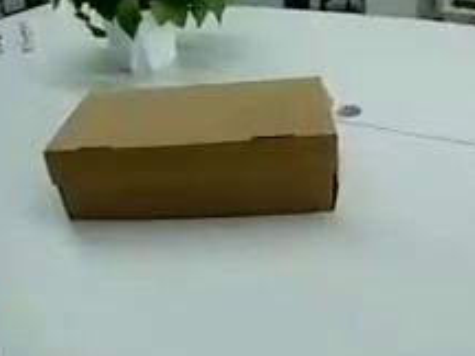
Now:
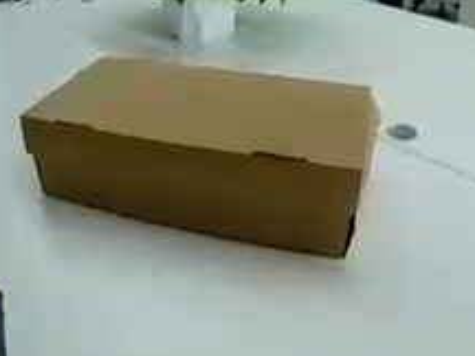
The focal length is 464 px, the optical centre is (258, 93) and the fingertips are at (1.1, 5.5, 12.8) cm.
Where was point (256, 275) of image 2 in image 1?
[264, 240]
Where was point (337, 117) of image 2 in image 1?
[303, 103]
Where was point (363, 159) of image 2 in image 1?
[334, 128]
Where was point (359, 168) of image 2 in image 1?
[335, 134]
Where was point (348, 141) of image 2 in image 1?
[319, 118]
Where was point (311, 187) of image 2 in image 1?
[296, 159]
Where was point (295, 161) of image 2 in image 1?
[286, 138]
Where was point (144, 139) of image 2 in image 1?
[158, 147]
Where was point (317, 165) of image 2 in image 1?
[303, 138]
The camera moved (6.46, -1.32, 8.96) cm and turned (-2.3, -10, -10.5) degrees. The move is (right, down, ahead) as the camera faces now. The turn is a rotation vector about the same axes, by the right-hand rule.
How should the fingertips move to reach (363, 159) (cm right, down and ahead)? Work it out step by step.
Match in image 1: (334, 128)
Lens distortion: small
With the camera's turn undone = (334, 128) rotated by (2.3, 10, 10.5) degrees = (413, 132)
Parallax in x = 413 - 363 = 50 px
Pixels from centre = 413 - 258 = 155 px
Depth = (focal length × move right - pixels from centre × move ahead) / parallax = (464 × 6.46 - 155 × 8.96) / 50 = (2997.44 - 1388.8) / 50 = 1608.64 / 50 = 32.2 cm
Right of the camera ≈ 7.5 cm
Down from the camera ≈ 4.7 cm
From the fingertips = (right, down, depth) - fingertips = (7.5, 4.7, 32.2) - (1.1, 5.5, 12.8) = (6.4, -0.8, 19.4) cm
Between the fingers? no
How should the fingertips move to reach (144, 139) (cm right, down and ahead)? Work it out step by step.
Match in image 1: (158, 147)
Lens distortion: small
With the camera's turn undone = (158, 147) rotated by (2.3, 10, 10.5) degrees = (234, 116)
Parallax in x = 234 - 144 = 90 px
Pixels from centre = 234 - 258 = -24 px
Depth = (focal length × move right - pixels from centre × move ahead) / parallax = (464 × 6.46 - (-24) × 8.96) / 90 = (2997.44 - (-215.04)) / 90 = 3212.48 / 90 = 35.7 cm
Right of the camera ≈ -9.1 cm
Down from the camera ≈ 3.6 cm
From the fingertips = (right, down, depth) - fingertips = (-9.1, 3.6, 35.7) - (1.1, 5.5, 12.8) = (-10.2, -1.9, 22.9) cm
Between the fingers? no
